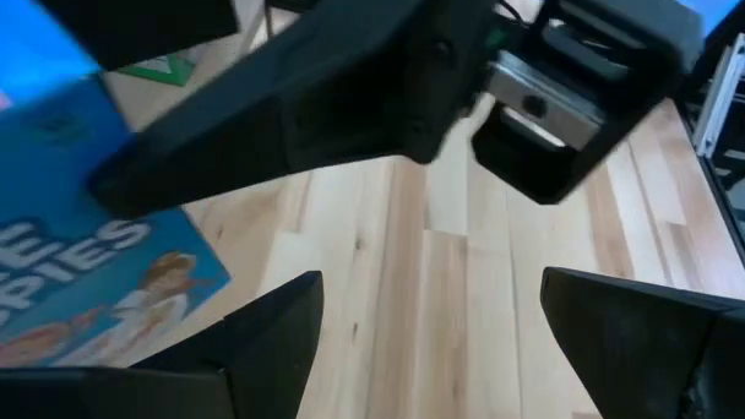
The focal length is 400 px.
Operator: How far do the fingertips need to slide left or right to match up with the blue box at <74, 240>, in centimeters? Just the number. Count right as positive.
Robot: -7.1
